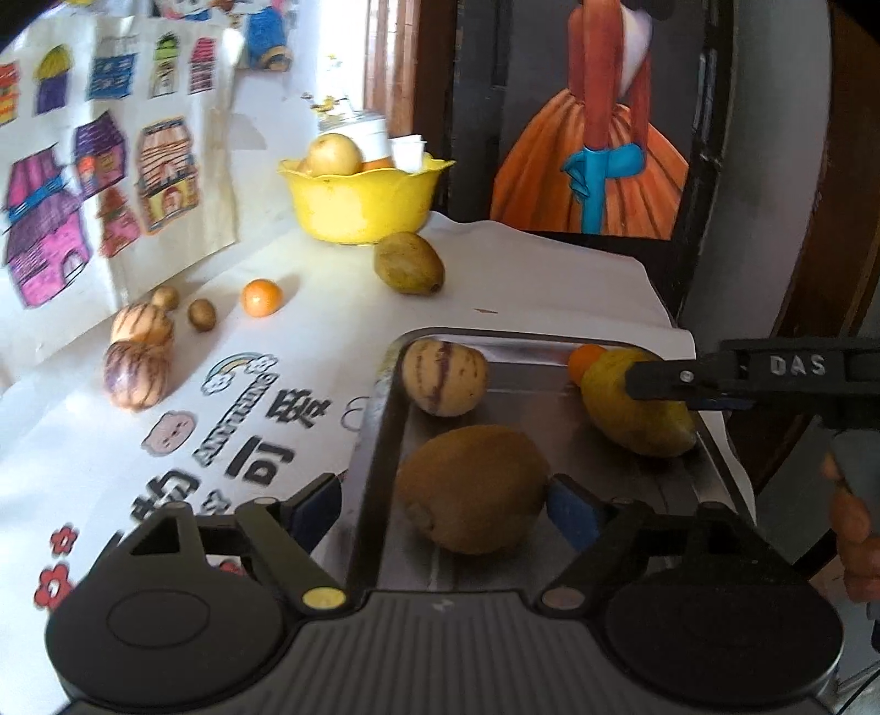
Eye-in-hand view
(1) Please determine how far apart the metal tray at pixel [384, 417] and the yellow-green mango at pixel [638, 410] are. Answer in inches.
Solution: 5.1
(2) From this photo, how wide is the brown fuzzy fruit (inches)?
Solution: 2.3
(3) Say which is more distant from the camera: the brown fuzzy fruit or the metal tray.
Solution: metal tray
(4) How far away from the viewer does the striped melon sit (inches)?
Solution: 8.2
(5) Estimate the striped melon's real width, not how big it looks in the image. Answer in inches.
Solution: 1.8
